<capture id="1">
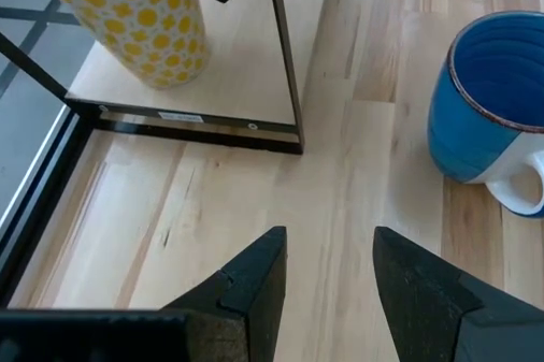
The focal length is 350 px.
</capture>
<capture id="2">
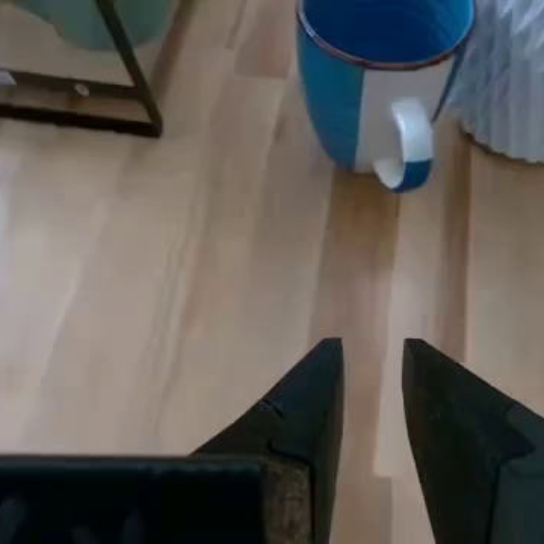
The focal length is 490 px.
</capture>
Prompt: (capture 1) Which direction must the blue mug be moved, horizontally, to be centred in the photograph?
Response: left

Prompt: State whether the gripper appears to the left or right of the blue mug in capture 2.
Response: left

